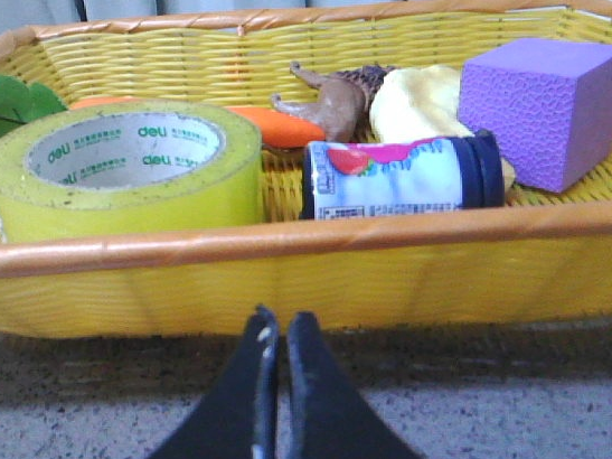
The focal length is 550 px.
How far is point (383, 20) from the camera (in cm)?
38.4
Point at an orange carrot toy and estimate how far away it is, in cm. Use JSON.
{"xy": [272, 127], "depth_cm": 30.8}
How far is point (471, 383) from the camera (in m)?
0.19
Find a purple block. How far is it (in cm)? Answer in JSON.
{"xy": [543, 109], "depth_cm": 26.5}
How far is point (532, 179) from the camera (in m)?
0.28
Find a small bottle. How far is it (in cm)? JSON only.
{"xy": [406, 176], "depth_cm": 22.1}
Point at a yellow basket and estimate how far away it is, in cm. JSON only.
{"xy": [251, 271], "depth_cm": 15.6}
